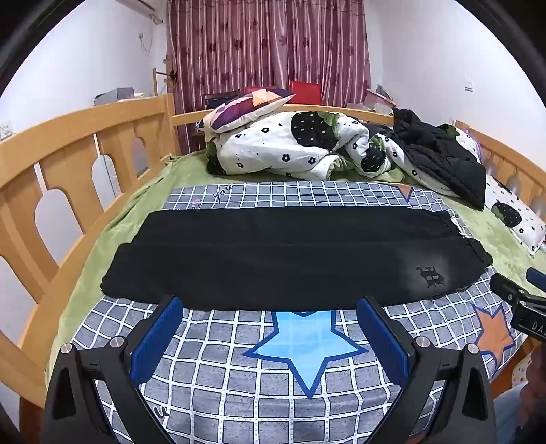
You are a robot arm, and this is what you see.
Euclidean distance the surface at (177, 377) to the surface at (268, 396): 0.125 meters
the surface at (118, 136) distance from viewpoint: 0.539 meters
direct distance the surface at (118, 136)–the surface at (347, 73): 2.500 meters
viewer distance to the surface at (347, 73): 1.807 meters
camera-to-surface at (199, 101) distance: 1.905 meters
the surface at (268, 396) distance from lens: 0.206 meters
